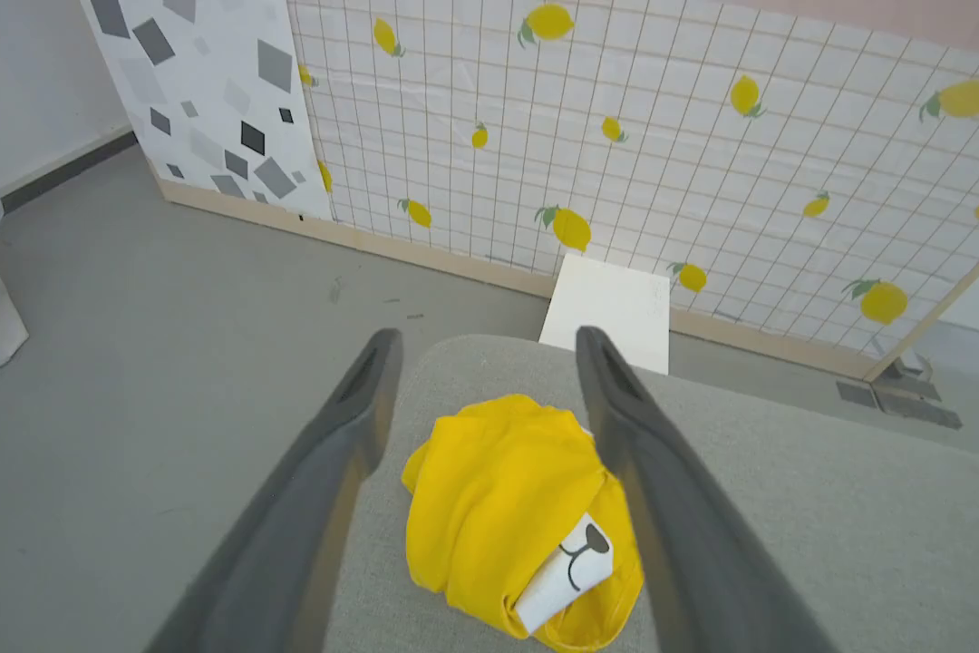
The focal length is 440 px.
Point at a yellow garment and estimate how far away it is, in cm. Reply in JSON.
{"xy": [506, 477], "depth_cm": 27.6}
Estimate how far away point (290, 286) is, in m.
1.045
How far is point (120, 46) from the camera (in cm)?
93.4
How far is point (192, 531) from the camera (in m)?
0.647
